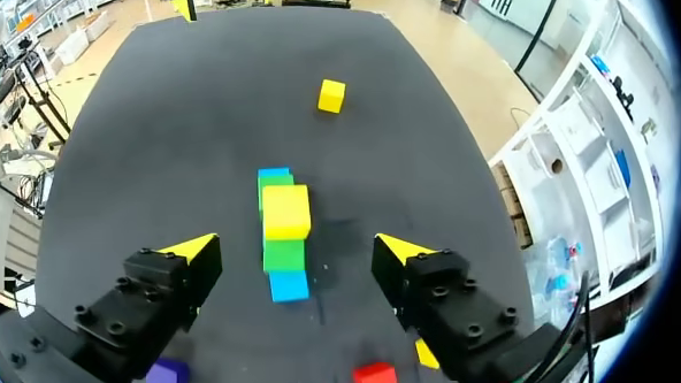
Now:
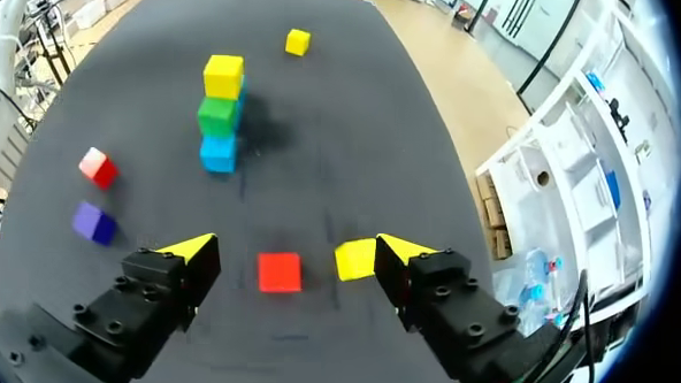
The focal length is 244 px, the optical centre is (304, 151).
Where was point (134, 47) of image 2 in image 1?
[126, 118]
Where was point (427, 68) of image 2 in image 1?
[426, 60]
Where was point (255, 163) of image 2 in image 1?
[327, 278]
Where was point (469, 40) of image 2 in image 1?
[460, 22]
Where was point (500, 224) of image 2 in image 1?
[518, 213]
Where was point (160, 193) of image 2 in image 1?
[228, 330]
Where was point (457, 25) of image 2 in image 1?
[445, 9]
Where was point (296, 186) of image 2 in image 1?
[373, 292]
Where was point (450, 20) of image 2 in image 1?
[438, 4]
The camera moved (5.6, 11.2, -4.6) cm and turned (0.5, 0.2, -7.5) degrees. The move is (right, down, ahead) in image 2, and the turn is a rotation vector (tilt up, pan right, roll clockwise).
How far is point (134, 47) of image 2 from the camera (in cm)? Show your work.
In image 1: (126, 118)
Lens distortion: too large to triangulate
Depth ~ 34.1 cm
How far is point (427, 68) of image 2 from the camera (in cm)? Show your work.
In image 1: (426, 60)
Lens distortion: too large to triangulate
Depth ~ 201.3 cm
